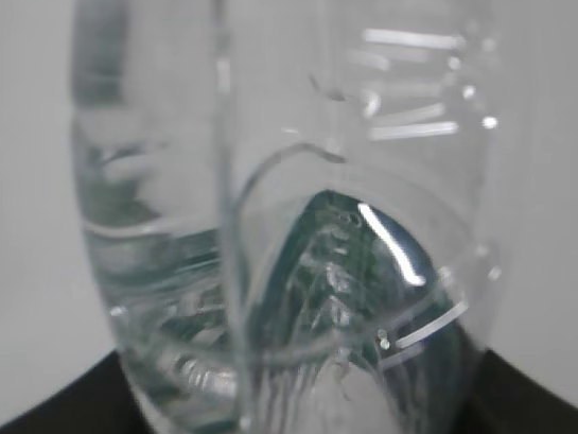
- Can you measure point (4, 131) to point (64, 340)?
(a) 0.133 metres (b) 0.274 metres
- (a) 0.133 metres
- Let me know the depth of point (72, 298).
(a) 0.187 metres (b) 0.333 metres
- (b) 0.333 metres
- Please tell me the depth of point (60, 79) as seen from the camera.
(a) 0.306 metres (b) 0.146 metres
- (a) 0.306 metres
